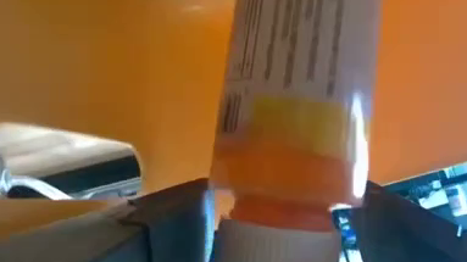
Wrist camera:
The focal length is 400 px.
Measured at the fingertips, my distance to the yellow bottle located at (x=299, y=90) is 3.4cm.
